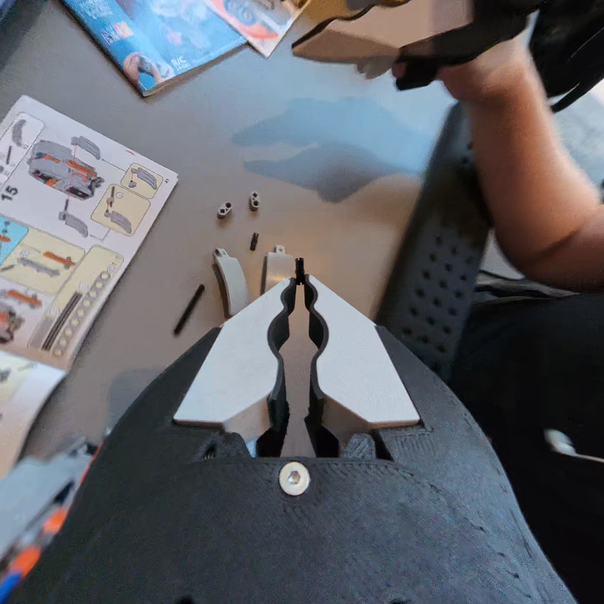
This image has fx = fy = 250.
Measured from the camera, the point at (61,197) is 20.4 centimetres away.
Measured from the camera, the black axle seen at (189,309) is 22.1 centimetres away.
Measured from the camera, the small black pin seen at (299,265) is 14.8 centimetres away.
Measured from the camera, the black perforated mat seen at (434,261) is 27.4 centimetres away.
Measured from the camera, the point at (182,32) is 23.9 centimetres away.
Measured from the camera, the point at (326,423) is 7.3 centimetres away.
